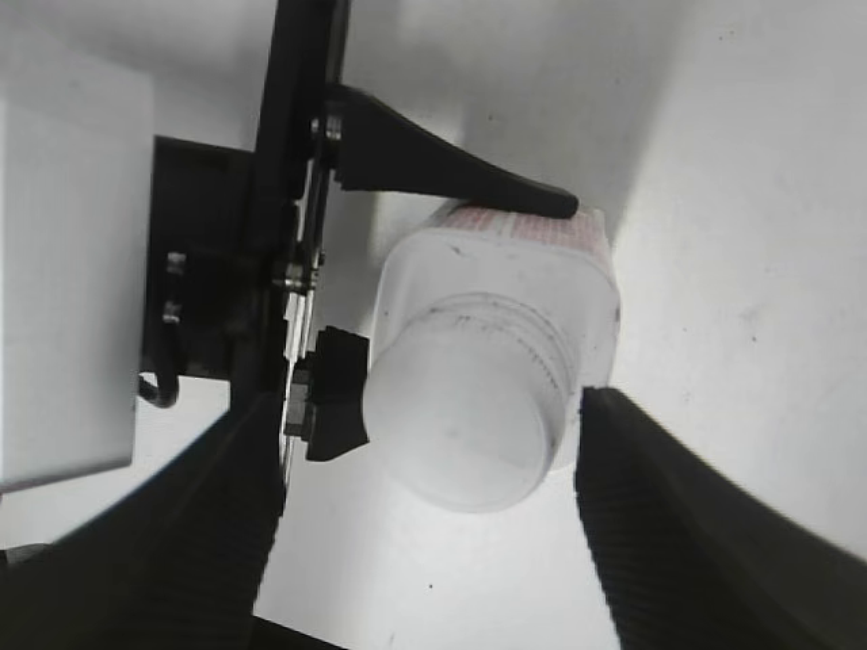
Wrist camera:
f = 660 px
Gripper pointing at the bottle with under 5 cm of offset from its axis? yes
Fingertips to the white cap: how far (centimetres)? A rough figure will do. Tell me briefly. Distance from the fingertips to the white cap: 1 cm.
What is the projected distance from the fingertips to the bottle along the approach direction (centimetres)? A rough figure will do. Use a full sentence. To be level with the bottle, the gripper must still advance 2 cm.
